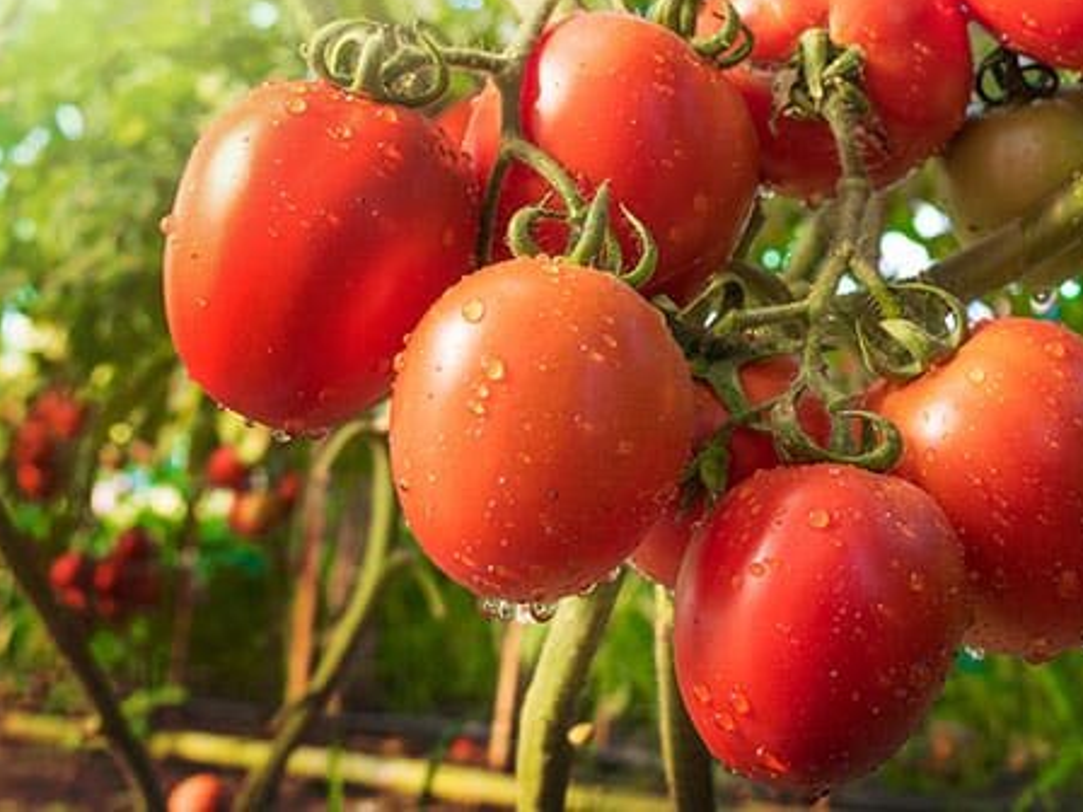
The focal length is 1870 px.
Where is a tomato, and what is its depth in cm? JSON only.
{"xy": [310, 250], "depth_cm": 36.4}
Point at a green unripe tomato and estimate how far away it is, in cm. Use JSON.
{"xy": [1023, 158], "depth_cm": 43.2}
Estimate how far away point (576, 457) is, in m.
0.334
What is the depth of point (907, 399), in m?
0.378
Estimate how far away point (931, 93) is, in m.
0.414
